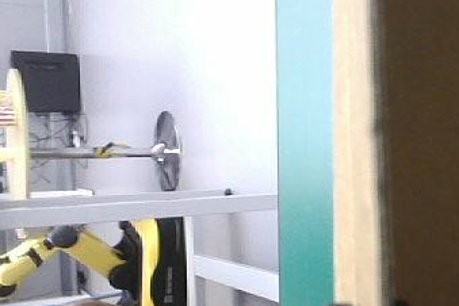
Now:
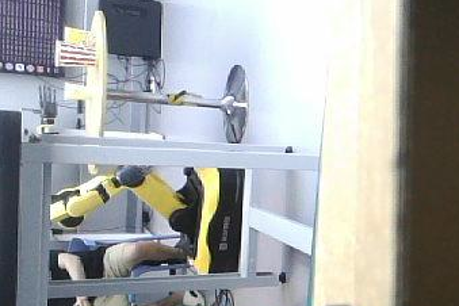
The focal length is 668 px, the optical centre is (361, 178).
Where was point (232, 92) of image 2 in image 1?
[162, 139]
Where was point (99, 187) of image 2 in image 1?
[30, 251]
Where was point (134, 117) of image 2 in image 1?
[59, 174]
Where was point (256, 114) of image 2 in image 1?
[190, 159]
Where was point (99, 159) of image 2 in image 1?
[28, 222]
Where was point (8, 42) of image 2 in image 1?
out of view
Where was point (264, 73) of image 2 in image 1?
[195, 117]
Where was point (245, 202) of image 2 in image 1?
[188, 250]
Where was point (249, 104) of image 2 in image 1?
[182, 150]
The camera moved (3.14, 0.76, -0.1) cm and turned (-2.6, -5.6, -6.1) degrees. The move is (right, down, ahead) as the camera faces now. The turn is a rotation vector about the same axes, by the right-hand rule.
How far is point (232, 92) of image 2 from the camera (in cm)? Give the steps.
Same point in image 1: (162, 139)
Lens distortion: small
With the camera's turn undone = (162, 139) rotated by (2.6, 5.6, 6.1) degrees = (237, 93)
Disparity in x = 237 - 232 = 5 px, too small to triangulate
Estimated depth: about 356.8 cm
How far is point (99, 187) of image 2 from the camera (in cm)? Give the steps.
Same point in image 1: (30, 251)
Lens distortion: small
With the camera's turn undone = (30, 251) rotated by (2.6, 5.6, 6.1) degrees = (105, 188)
Disparity in x = 105 - 99 = 6 px, too small to triangulate
Estimated depth: about 353.1 cm
